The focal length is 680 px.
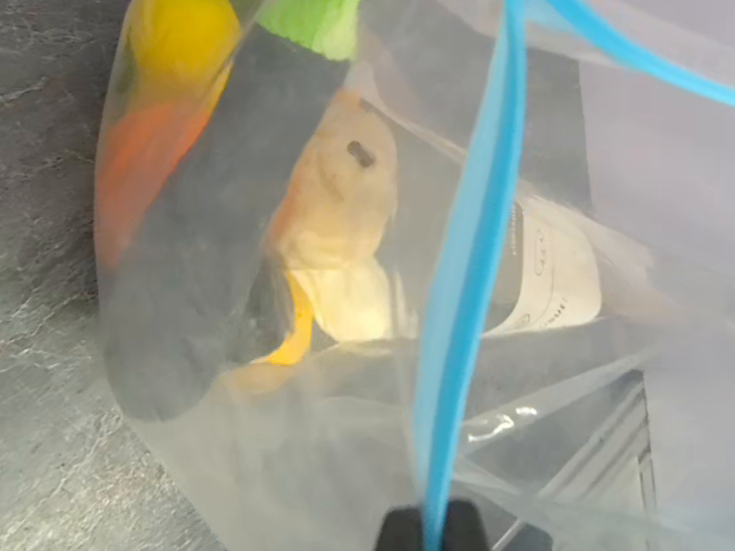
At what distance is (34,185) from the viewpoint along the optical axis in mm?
287

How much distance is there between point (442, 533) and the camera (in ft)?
0.294

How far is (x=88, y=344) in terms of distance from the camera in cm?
31.2

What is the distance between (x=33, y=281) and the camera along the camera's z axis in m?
0.292

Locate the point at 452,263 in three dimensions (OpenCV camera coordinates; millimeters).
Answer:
(12, -2, 90)

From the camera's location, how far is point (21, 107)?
28.0 centimetres

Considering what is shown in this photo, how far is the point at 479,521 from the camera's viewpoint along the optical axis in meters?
0.093

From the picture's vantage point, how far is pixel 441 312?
9.0cm

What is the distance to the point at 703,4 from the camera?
0.561 meters

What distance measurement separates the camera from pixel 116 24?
0.301 m
